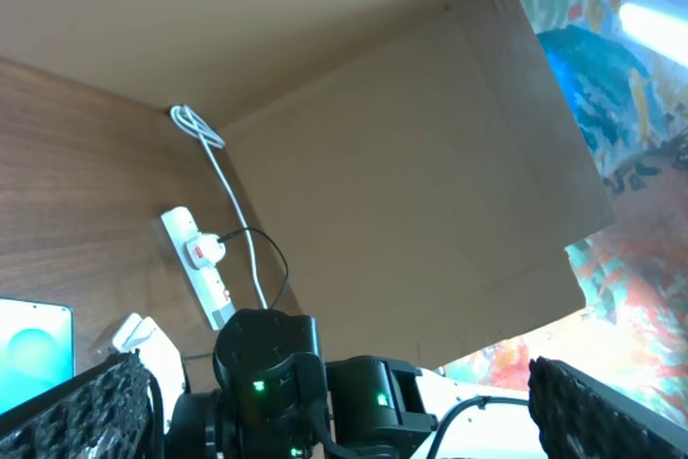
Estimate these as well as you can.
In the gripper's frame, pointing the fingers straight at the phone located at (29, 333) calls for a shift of 275 millimeters to the left and 165 millimeters down.
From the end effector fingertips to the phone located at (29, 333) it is 382 millimeters.
